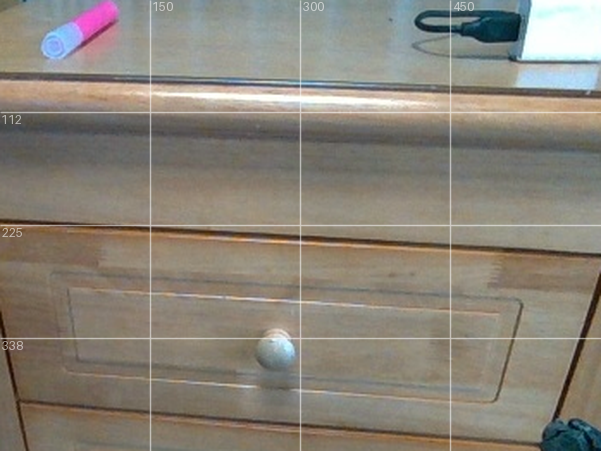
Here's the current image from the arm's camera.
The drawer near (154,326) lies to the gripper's left.
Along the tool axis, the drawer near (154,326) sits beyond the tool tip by 11.9 inches.
